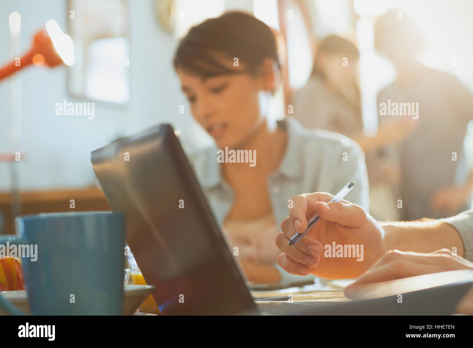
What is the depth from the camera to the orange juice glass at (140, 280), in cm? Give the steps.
Edge pixels: (126, 246), (157, 314)
Real span parallel to the image plane ≈ 8.6 cm
Span in the image = √((157 − 126)² + (314 − 246)²) = 75 px
Focal length ≈ 440 px
Depth = focal length × real span ÷ span in the image = 440 × 8.6 ÷ 75 = 50.5 cm
